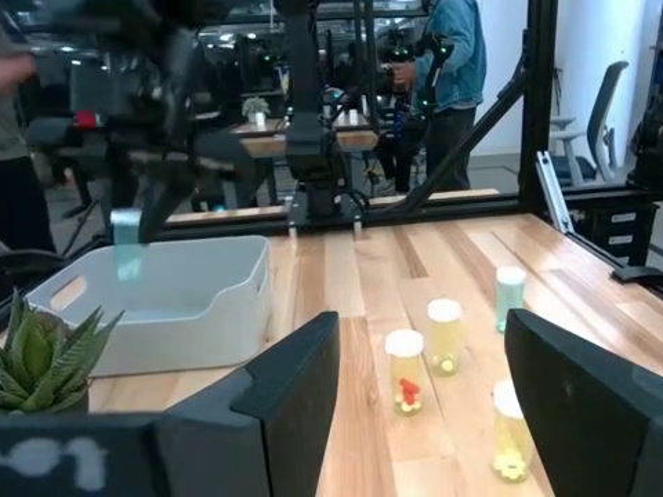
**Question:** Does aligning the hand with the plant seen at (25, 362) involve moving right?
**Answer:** No.

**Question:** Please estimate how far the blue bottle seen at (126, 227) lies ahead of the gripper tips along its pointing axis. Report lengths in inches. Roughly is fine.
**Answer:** 11

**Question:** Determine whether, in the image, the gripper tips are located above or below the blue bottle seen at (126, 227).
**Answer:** Below.

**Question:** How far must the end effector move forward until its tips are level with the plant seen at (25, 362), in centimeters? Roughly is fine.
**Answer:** 14

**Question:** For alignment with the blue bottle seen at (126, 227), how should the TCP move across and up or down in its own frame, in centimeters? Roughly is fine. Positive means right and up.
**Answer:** -24, -6

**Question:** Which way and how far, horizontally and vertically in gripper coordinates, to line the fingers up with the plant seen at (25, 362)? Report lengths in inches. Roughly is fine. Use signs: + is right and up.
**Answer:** -9, -4

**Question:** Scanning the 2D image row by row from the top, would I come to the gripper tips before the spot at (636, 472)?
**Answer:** Yes.

